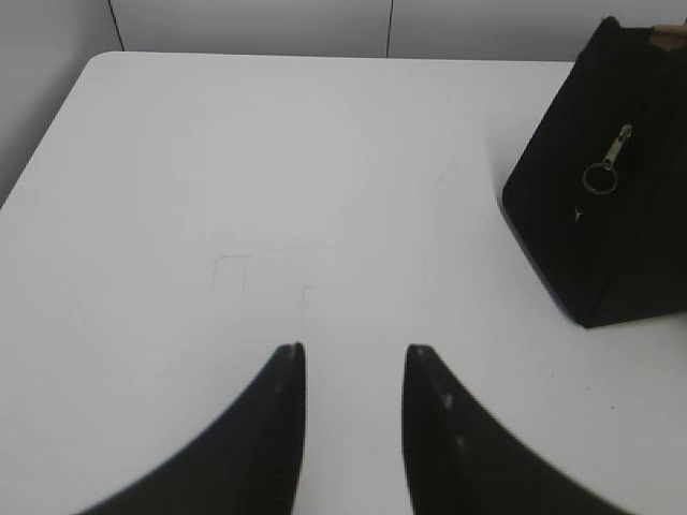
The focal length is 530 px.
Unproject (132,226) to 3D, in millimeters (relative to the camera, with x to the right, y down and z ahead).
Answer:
(-199, -15, 492)

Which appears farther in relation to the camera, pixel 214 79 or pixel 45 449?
pixel 214 79

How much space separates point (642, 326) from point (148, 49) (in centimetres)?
70.3

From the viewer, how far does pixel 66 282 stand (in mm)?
446

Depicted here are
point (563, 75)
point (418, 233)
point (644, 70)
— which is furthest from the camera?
point (563, 75)

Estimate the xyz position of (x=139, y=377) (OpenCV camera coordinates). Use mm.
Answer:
(-152, 98, 388)

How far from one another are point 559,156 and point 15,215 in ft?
1.595

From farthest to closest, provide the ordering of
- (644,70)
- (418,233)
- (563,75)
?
(563,75) > (418,233) > (644,70)

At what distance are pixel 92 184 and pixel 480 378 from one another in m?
0.413

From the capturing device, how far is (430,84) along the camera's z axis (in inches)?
26.78

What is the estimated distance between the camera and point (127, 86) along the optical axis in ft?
2.163

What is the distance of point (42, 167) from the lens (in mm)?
549

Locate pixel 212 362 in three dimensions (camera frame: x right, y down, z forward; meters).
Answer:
(-0.102, 0.090, 0.399)

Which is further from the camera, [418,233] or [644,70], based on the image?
[418,233]

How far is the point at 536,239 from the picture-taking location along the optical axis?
17.74 inches

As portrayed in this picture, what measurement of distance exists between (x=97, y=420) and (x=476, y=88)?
55.5cm

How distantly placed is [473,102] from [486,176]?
0.144 metres

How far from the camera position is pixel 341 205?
0.521m

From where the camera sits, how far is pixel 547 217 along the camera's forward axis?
434 mm

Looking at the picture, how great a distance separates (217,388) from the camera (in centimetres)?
38.5

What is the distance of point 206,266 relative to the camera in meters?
0.463

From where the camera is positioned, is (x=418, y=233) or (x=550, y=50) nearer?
(x=418, y=233)

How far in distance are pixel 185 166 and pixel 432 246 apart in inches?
10.67
